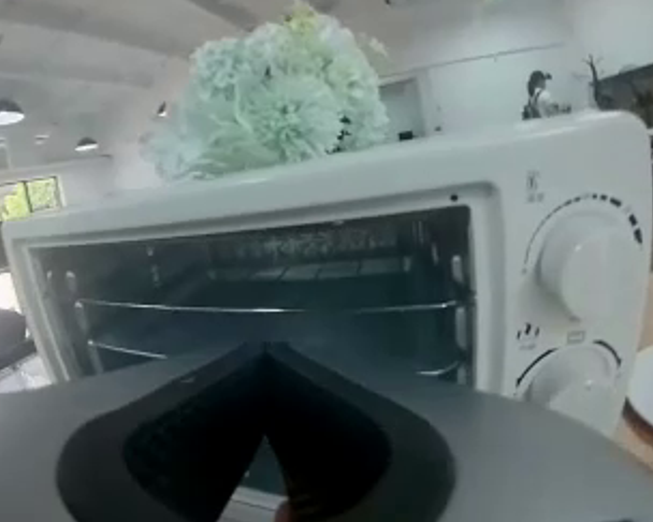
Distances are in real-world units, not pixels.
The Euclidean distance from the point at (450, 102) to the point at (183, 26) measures 4.681 m.
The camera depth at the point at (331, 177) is 0.125 m.
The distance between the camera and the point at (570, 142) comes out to 0.102 m.
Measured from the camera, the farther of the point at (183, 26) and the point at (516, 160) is the point at (183, 26).
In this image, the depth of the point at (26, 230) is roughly 0.180 m.
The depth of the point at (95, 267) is 0.269 m.
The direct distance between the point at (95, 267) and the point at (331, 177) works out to 0.270 m.
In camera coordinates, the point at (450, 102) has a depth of 4.804 m.
